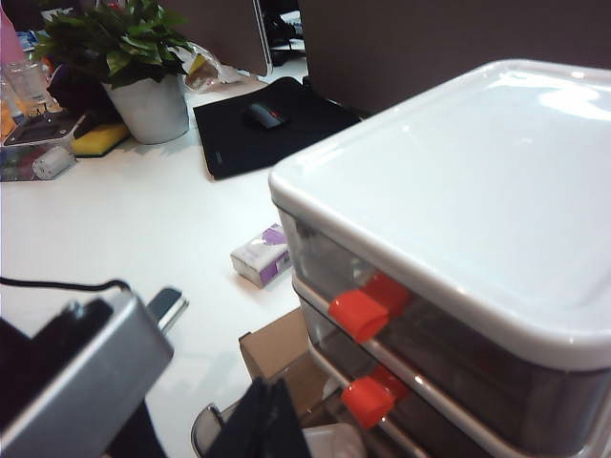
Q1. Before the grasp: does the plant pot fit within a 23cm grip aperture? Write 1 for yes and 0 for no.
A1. 1

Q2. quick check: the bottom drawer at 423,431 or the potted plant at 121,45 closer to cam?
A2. The bottom drawer.

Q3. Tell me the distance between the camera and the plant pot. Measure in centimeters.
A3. 86.8cm.

